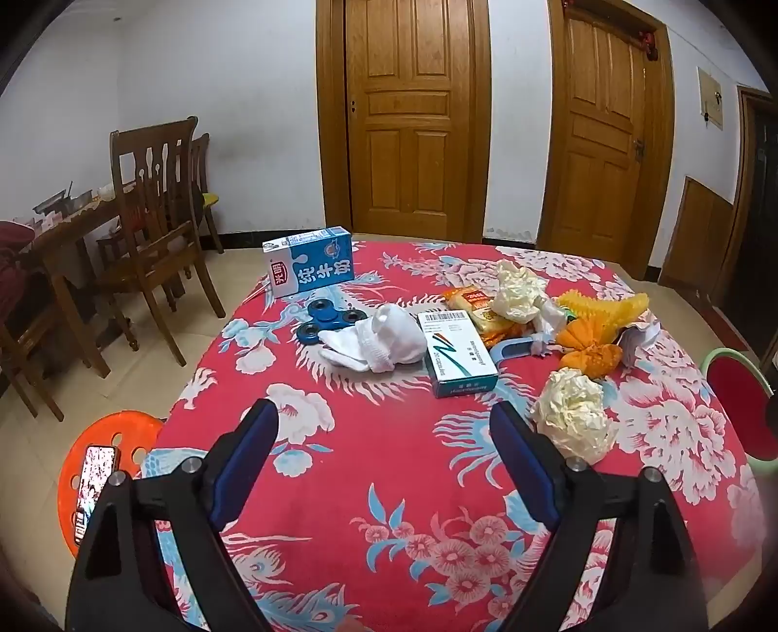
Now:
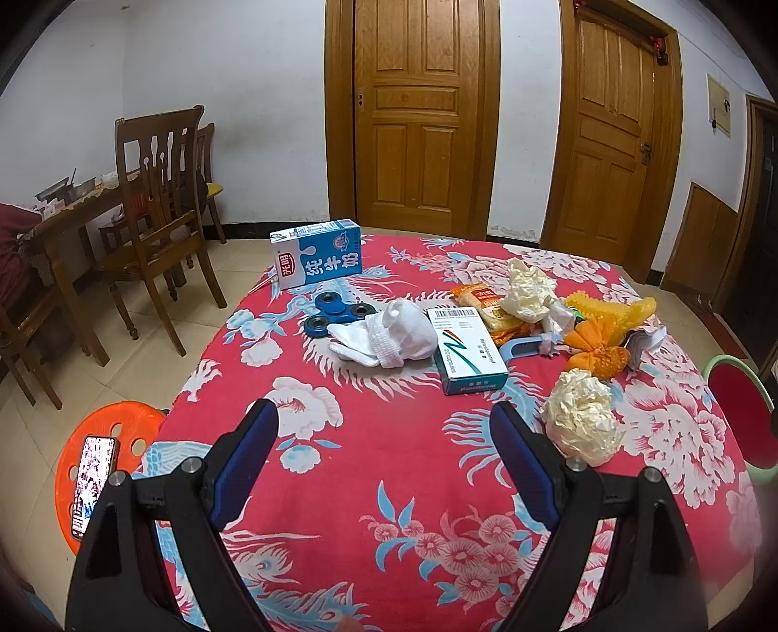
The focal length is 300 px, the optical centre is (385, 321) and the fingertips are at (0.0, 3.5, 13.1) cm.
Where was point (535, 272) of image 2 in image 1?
[525, 273]
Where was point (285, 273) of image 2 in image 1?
[278, 282]
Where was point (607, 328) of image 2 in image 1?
[598, 326]
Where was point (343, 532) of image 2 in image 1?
[334, 534]
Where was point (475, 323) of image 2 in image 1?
[465, 326]
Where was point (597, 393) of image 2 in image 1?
[588, 391]
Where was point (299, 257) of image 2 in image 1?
[292, 265]
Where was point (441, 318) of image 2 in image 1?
[431, 321]
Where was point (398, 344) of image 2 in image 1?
[387, 348]
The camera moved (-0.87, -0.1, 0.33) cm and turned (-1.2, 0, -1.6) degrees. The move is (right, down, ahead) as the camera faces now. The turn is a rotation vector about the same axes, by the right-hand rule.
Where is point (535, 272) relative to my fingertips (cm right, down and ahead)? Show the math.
In image 1: (525, 273)
Lens distortion: too large to triangulate
Depth ≈ 27.7 cm
Right of the camera ≈ 15.3 cm
Down from the camera ≈ -5.0 cm
From the fingertips = (right, down, depth) − fingertips = (15.3, -5.0, 27.7) − (0.0, 3.5, 13.1) = (15.3, -8.5, 14.6) cm
Between the fingers? no
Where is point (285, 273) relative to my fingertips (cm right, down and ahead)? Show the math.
In image 1: (278, 282)
Lens distortion: small
Without the rotation = (278, 282) rotated by (1.2, 0, 1.6) degrees = (279, 273)
Parallax in x = 279 − 285 = -6 px, too small to triangulate
Depth ≈ 33.8 cm
Right of the camera ≈ -11.8 cm
Down from the camera ≈ -5.7 cm
From the fingertips = (right, down, depth) − fingertips = (-11.8, -5.7, 33.8) − (0.0, 3.5, 13.1) = (-11.8, -9.2, 20.7) cm
Between the fingers? no
